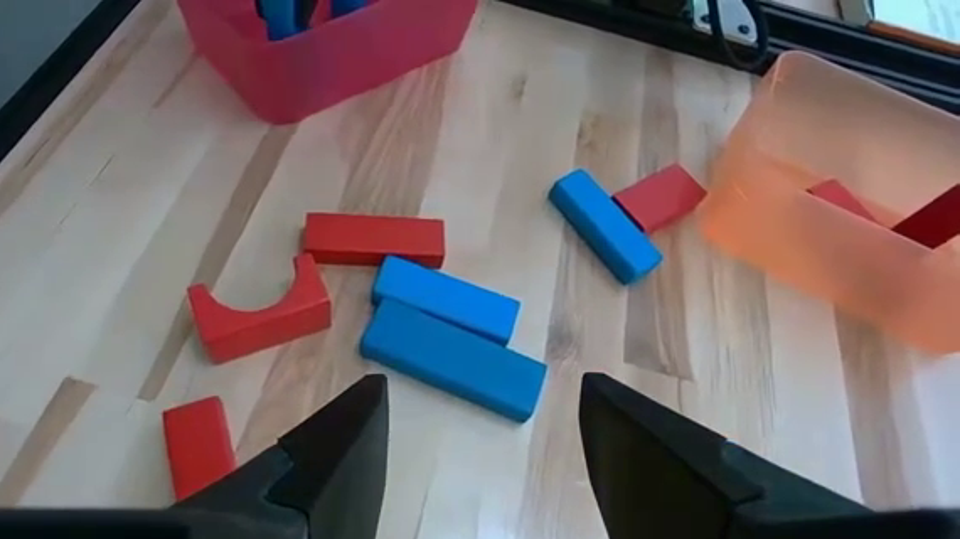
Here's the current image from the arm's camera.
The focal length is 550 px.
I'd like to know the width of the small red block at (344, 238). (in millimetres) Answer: ~27 mm
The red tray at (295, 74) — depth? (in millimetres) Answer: ~314 mm
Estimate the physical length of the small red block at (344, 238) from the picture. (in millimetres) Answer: ~75 mm
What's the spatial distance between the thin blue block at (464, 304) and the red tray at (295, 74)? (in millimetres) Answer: ~166 mm
